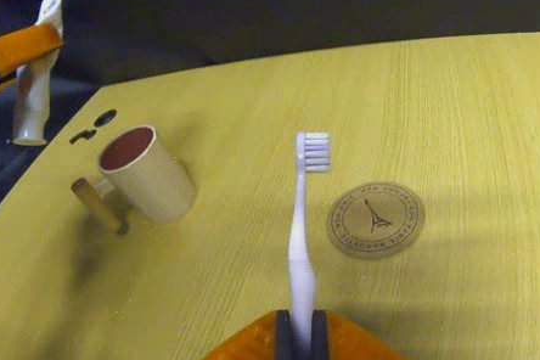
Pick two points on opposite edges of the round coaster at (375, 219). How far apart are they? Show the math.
Actual size ≈ 8.6 cm
Edges: (327, 221), (422, 221)
Apparent size = 422 - 327 = 95 px
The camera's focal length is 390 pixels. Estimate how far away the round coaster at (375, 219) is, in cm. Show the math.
Distance from the camera = focal length · actual size / apparent size = 390 · 8.6 / 95 = 35.3 cm
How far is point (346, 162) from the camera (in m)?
0.408
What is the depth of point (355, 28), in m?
0.557
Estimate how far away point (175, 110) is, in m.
0.628
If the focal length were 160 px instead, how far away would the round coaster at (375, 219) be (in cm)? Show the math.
Distance from the camera = focal length · actual size / apparent size = 160 · 8.6 / 95 = 14.5 cm
